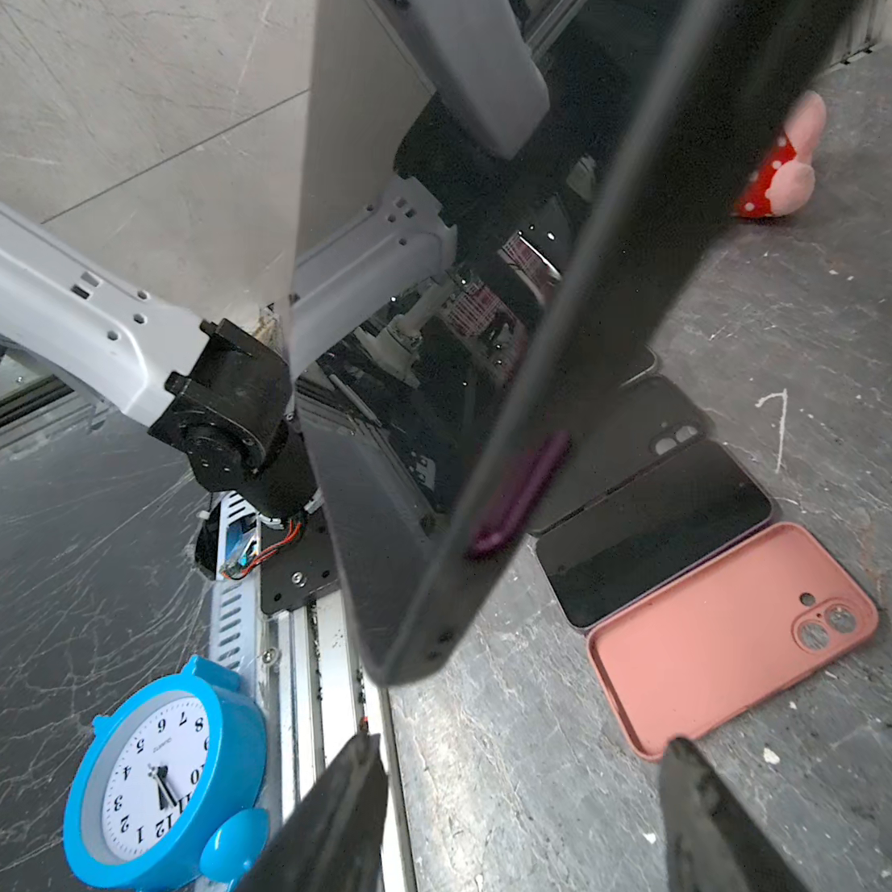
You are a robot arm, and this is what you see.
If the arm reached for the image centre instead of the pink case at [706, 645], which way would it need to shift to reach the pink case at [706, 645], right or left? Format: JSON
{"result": "right"}
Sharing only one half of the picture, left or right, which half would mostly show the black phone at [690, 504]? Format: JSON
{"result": "right"}
